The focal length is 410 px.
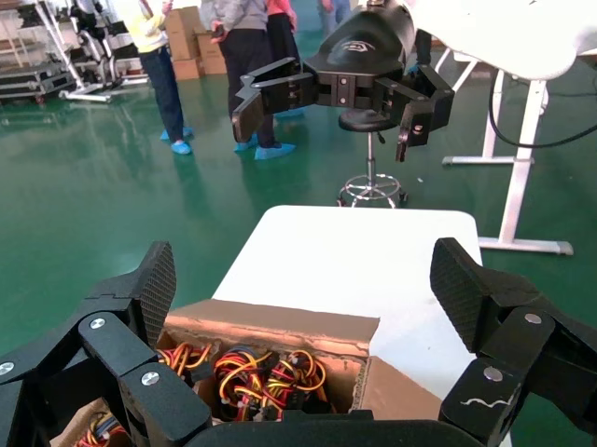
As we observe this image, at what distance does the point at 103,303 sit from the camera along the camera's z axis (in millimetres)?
112

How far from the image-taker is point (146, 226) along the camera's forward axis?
2.479 meters

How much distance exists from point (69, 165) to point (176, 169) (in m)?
1.040

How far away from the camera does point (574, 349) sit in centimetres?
10.3

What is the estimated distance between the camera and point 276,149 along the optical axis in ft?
10.479

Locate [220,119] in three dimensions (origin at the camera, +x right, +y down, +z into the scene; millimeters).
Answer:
(-813, -1079, 4180)

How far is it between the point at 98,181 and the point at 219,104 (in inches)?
77.37

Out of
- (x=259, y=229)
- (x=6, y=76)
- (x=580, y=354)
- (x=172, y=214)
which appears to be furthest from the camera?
(x=6, y=76)

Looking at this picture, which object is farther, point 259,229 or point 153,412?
point 259,229

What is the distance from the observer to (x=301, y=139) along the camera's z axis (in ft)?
11.614

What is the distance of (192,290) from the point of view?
6.440 feet

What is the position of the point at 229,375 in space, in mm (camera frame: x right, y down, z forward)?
(-69, 153, 401)

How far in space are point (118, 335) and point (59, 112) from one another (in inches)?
222.07

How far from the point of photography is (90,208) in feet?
8.927

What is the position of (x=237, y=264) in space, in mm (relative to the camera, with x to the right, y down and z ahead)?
(-156, 105, 1019)

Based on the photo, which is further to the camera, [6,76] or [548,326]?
[6,76]

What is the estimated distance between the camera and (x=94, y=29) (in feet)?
17.524

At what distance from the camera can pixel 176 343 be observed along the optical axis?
0.485 metres

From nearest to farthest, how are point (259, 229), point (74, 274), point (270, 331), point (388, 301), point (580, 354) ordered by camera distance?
point (580, 354) < point (270, 331) < point (388, 301) < point (259, 229) < point (74, 274)

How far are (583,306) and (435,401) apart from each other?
63.20 inches

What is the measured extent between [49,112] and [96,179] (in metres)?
2.418

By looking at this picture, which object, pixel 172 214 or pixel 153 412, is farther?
pixel 172 214

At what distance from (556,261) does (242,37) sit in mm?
2154
